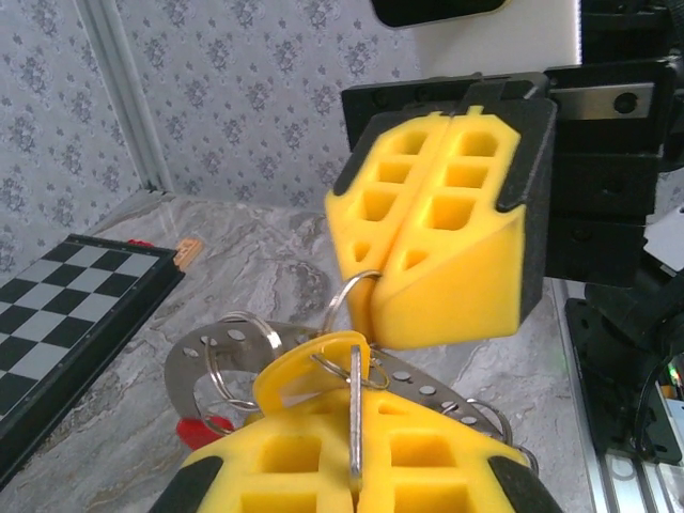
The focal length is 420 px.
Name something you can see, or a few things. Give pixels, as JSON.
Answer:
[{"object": "small split ring", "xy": [328, 312]}, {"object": "keyring", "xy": [184, 372]}]

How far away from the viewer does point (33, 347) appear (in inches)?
17.29

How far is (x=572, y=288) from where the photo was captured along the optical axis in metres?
0.552

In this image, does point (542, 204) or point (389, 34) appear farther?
point (389, 34)

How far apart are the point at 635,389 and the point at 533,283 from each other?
0.404 meters

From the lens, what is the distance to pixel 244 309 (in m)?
0.536

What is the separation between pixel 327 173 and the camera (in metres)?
0.761

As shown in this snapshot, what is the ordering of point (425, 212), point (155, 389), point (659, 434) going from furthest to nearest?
point (155, 389) → point (659, 434) → point (425, 212)

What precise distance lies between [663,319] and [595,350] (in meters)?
0.093

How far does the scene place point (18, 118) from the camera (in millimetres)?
583

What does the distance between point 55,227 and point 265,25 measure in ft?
1.500

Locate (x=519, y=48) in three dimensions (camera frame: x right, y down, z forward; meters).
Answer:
(0.054, -0.065, 0.130)

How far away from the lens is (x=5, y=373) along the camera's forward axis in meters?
0.415

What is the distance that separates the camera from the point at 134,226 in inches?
27.28

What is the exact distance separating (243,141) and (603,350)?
64.3 cm

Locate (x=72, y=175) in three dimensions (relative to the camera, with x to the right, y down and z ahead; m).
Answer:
(-0.450, -0.133, 0.679)

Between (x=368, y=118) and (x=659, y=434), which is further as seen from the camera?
(x=659, y=434)

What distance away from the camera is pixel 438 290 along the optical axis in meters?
0.089
